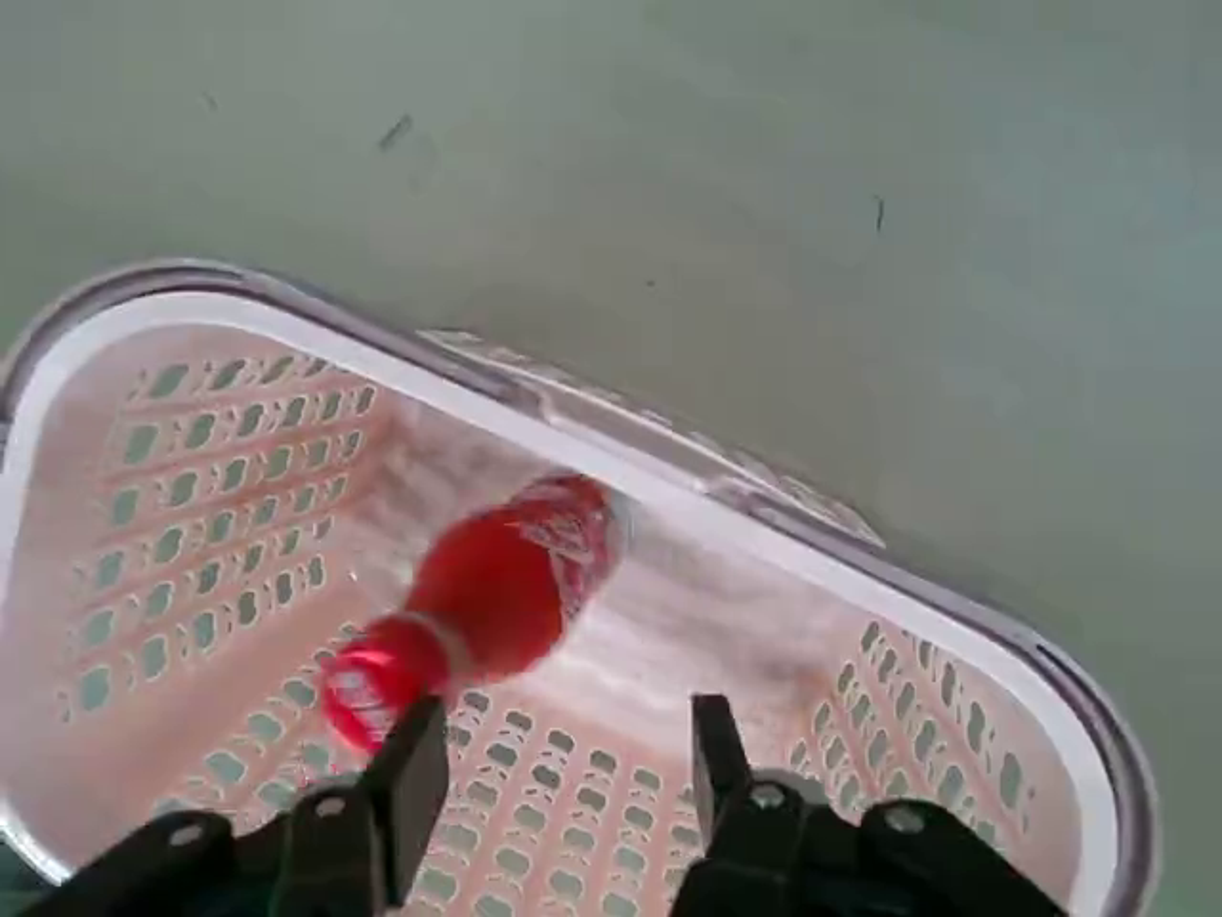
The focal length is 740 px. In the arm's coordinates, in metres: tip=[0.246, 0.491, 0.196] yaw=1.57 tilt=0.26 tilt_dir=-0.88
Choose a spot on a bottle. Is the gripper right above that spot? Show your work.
Bottle: pixel (506, 577)
Spot straight below the gripper: (680, 467)
Offset right in the picture ≈ -0.038 m
Offset up in the picture ≈ 0.000 m
Picture right, in the arm's axes = (cos(yaw), sin(yaw)) = (cos(1.57), sin(1.57)) = (0.001, 1.000)
Picture up, in the arm's axes = (-sin(yaw), cos(yaw)) = (-1.000, 0.001)
Move = offset right × picture right + offset up × picture up = -0.038 × (0.001, 1.000) + 0.000 × (-1.000, 0.001) = (0.000, -0.038) m
Goal = tip + move = (0.246, 0.491) + (0.000, -0.038) = (0.246, 0.453) m
Distance to move = √(0.000² + (-0.038)²) = 0.038 m
Lined up (within 0.02 m)? 0.038 ≥ 0.02, so no
